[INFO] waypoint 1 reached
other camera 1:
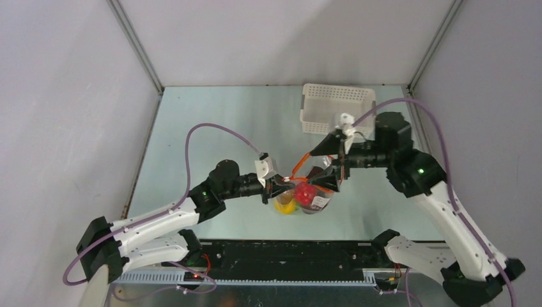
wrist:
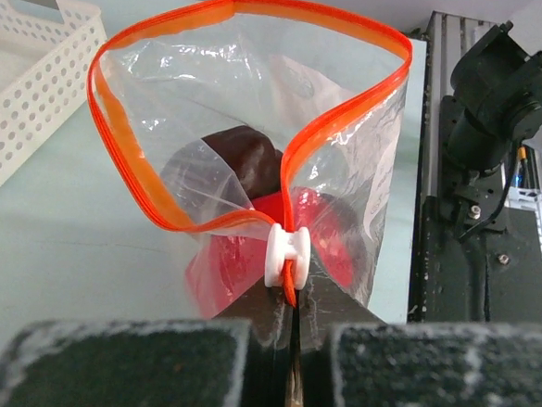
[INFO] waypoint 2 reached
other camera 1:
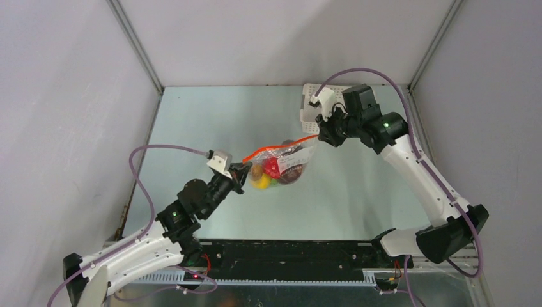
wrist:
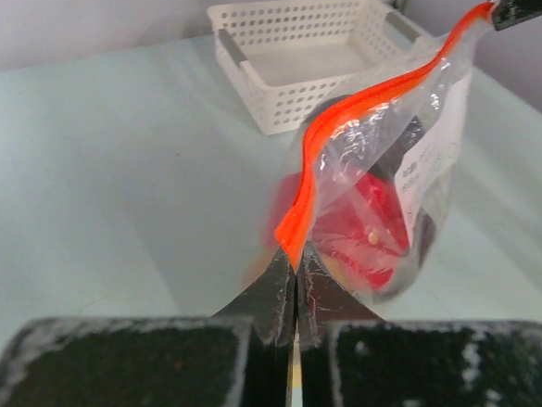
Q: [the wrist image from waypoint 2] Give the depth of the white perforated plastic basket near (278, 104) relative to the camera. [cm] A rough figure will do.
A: 50
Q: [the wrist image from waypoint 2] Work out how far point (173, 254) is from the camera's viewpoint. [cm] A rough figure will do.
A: 41
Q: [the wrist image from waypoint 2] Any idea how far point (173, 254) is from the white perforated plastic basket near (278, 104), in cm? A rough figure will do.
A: 22
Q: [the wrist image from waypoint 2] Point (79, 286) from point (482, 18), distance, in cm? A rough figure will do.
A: 39
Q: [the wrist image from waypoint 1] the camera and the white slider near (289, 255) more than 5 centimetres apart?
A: Yep.
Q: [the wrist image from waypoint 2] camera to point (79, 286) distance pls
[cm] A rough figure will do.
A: 38
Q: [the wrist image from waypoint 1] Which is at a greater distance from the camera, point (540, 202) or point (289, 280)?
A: point (540, 202)
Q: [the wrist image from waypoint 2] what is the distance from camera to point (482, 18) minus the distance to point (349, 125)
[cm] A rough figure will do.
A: 7
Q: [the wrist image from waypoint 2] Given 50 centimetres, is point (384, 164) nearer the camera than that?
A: Yep.
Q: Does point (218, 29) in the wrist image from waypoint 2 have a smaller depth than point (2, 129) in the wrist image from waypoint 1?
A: Nope.
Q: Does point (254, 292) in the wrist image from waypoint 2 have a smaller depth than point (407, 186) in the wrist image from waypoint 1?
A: Yep.
